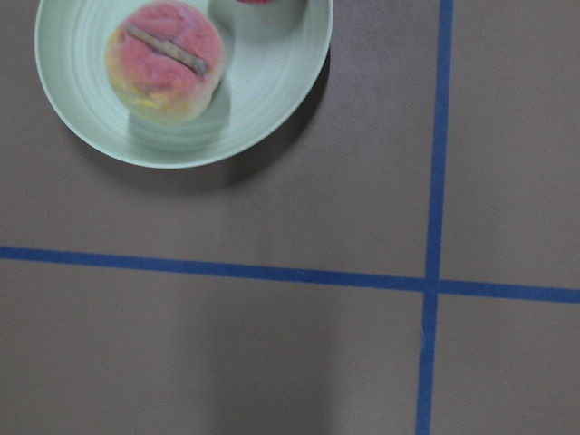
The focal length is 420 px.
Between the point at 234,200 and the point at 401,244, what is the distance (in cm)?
13.1

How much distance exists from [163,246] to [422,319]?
0.202 metres

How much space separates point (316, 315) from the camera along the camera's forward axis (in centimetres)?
30.9

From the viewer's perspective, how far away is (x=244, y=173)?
1.064 ft

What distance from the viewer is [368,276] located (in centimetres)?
30.8

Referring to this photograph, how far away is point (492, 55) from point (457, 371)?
0.235 m

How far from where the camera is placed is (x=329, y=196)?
31.7 centimetres

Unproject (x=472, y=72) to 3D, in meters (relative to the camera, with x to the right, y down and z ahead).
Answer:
(0.138, -0.108, 0.316)

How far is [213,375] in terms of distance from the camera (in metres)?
0.311

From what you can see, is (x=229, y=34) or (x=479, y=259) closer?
(x=479, y=259)

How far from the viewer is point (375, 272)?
0.308 metres

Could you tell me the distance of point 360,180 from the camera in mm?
315

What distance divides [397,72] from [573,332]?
226mm

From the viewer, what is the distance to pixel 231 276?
318 millimetres

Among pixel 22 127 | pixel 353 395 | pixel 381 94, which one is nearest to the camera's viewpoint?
pixel 353 395

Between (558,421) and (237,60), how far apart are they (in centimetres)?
35.0

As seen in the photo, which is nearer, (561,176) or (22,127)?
(561,176)

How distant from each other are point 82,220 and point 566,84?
1.266 ft

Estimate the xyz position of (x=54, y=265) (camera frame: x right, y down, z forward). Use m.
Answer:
(-0.187, 0.040, 0.331)

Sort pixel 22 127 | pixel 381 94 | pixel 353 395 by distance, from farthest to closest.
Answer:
pixel 22 127 → pixel 381 94 → pixel 353 395

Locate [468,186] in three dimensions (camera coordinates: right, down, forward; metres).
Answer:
(0.132, -0.022, 0.308)

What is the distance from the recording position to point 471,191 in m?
0.307

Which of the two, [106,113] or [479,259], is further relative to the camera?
[106,113]
